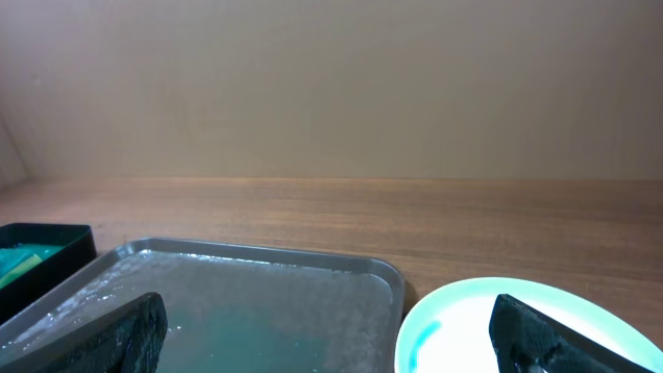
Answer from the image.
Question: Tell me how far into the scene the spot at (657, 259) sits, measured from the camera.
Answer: 14.4 in

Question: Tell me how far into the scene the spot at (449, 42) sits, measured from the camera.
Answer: 19.9 in

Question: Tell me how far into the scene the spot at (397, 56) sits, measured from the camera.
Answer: 20.9 in

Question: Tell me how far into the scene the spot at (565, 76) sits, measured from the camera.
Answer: 19.3 in

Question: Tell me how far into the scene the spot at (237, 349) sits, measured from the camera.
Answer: 12.2 in

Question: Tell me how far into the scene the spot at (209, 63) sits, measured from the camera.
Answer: 24.1 in

